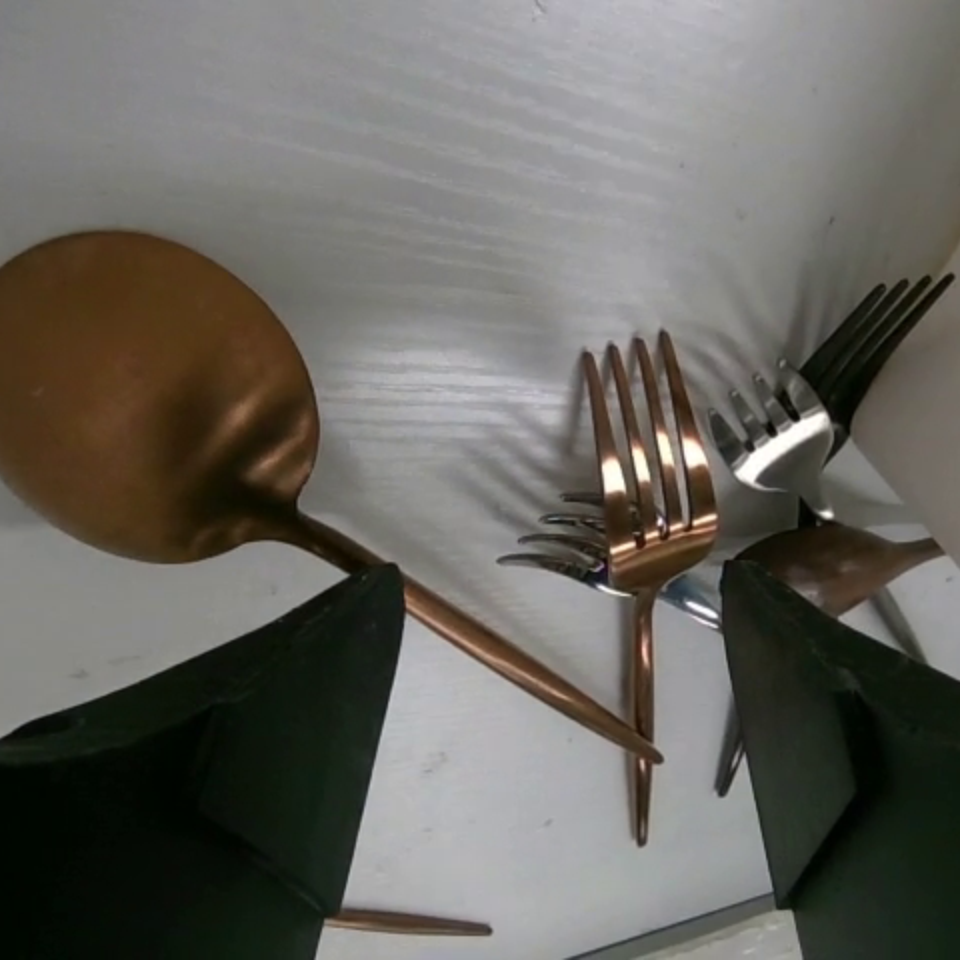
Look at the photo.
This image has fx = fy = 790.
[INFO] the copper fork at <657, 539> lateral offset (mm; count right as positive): +22
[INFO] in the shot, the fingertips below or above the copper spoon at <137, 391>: below
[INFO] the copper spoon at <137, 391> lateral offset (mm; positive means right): -61
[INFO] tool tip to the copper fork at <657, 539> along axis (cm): 1.9
